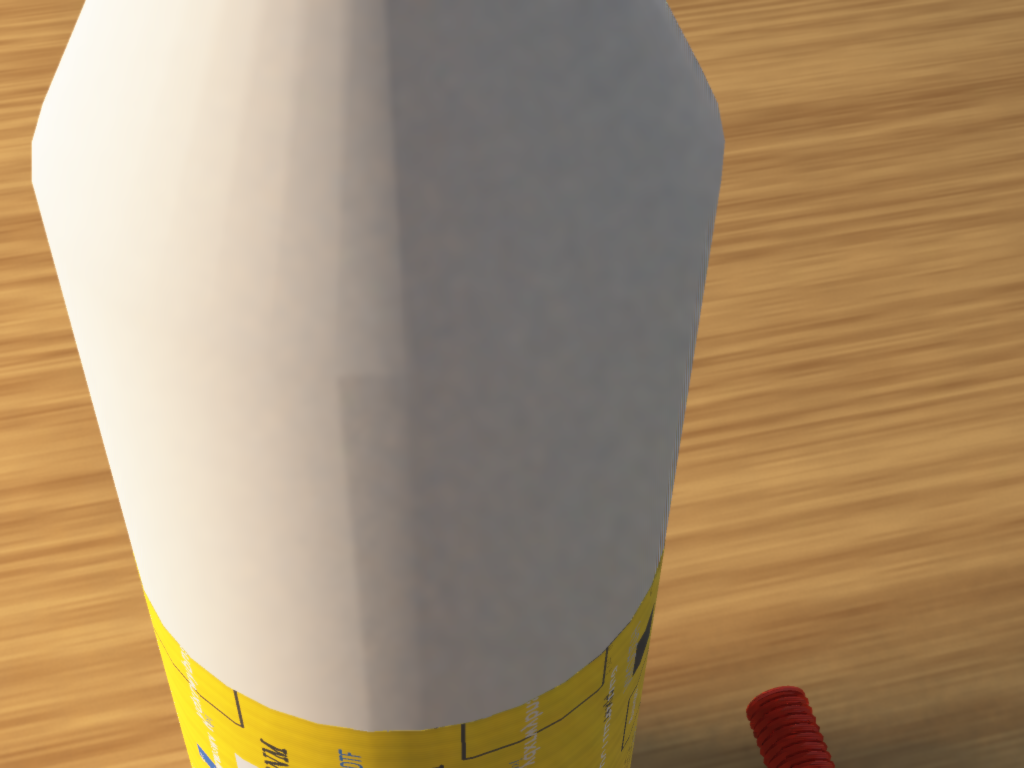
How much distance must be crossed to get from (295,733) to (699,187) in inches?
4.11

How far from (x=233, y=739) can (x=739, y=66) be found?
41.3 centimetres

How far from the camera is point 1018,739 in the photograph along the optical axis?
0.404 meters

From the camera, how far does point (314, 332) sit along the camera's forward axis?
16.9 cm

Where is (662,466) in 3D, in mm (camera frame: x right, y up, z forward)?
(21, -12, 220)

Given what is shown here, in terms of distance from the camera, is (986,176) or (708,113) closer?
(708,113)

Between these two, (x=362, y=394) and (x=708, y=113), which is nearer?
(x=362, y=394)

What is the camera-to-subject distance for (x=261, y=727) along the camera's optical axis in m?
0.236

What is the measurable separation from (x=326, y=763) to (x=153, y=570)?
0.040 meters

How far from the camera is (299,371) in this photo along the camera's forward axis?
0.561 ft

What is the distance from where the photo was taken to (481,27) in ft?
0.527

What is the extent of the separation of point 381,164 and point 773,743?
0.829 feet

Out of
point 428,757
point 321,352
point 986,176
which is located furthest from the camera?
point 986,176

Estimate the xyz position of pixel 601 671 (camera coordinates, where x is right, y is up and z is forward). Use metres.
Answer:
(0.014, -0.045, 0.242)

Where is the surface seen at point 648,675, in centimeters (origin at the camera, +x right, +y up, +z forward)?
(3.6, -7.8, 41.4)

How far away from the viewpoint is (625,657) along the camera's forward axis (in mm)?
249

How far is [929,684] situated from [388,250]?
0.962 feet

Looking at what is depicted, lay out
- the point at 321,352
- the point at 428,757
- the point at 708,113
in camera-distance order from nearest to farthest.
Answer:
1. the point at 321,352
2. the point at 708,113
3. the point at 428,757

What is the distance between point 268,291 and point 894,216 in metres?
0.406

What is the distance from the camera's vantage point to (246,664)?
224 millimetres

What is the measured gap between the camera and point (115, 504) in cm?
44.9

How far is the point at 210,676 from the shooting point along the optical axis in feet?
0.770
